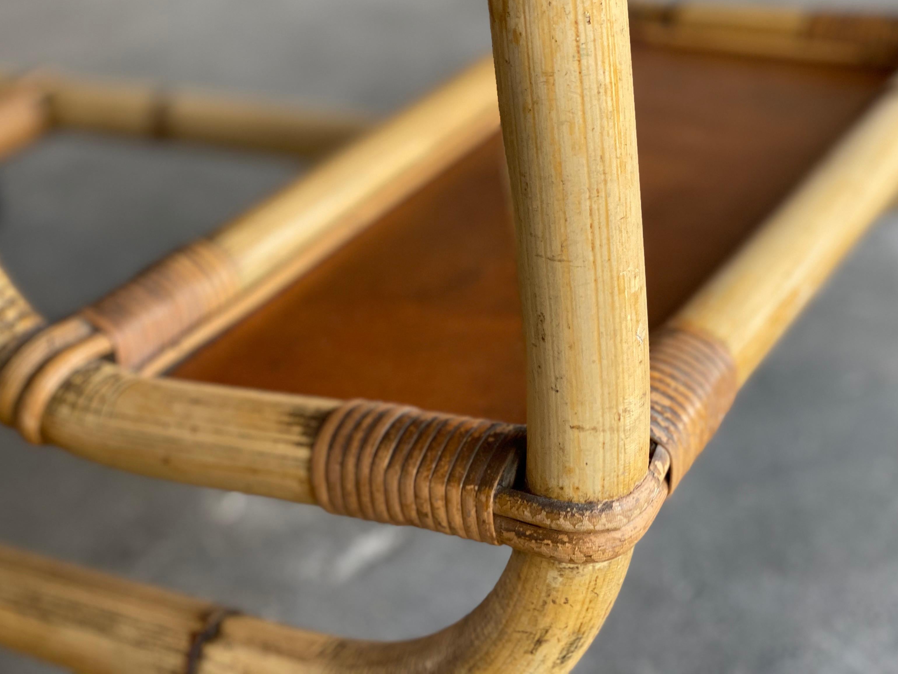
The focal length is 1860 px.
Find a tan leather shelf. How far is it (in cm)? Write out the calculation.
Location: (463, 239)
Opposite edges: (175, 375), (881, 74)
Size in pixels = sqrt((881 - 175)^2 + (375 - 74)^2) = 767 px
Real size: about 32.1 cm
Distance = focal length * real size / size in pixels = 1860 * 32.1 / 767 = 77.8 cm
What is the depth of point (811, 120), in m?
0.854
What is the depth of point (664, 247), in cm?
75.0
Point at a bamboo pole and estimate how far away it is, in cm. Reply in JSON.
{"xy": [828, 213], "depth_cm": 69.9}
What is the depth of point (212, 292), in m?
0.723
